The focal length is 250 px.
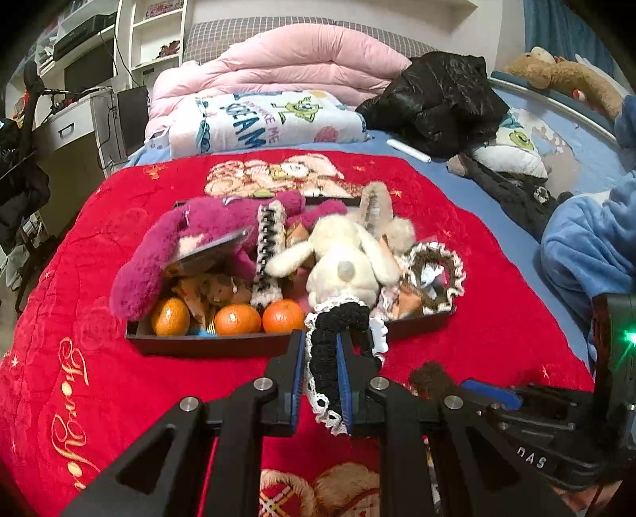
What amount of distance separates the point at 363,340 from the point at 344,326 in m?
0.01

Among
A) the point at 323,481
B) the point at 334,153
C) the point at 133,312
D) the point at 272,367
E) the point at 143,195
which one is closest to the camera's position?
the point at 272,367

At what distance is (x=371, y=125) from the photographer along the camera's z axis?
800 millimetres

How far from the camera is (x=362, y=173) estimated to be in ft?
1.61

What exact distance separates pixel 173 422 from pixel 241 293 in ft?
0.51

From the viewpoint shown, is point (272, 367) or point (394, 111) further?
point (394, 111)

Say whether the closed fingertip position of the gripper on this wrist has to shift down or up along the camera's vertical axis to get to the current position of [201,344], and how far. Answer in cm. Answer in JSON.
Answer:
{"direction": "down", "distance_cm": 2.3}

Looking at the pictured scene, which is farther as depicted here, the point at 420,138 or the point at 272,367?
the point at 420,138

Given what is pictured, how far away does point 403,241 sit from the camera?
0.27 m

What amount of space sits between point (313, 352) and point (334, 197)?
27.0cm

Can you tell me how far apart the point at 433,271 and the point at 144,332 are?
0.973 feet

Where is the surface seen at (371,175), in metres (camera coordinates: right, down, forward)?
(0.113, -0.210, 0.488)

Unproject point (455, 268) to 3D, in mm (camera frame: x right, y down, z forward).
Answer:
(143, -5, 228)

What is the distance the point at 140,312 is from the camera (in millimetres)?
153

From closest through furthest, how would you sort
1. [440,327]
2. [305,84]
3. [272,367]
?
[272,367] → [440,327] → [305,84]

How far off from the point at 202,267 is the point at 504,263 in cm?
42.9

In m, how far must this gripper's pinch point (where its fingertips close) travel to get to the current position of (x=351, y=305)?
0.03

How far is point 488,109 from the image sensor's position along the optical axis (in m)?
0.62

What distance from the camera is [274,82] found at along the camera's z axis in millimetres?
765

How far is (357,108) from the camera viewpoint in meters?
0.77

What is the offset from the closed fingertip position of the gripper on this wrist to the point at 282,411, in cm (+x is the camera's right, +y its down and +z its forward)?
(-1.1, 1.0, -6.1)

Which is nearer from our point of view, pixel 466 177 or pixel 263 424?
pixel 263 424

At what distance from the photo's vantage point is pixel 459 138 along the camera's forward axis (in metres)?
0.68

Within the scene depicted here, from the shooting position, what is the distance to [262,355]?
198 millimetres

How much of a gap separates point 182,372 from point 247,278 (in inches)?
4.22

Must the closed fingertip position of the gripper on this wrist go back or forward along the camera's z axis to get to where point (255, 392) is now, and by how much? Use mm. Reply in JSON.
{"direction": "back", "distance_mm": 57}

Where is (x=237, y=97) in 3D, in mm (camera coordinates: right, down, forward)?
(-287, -620, 659)
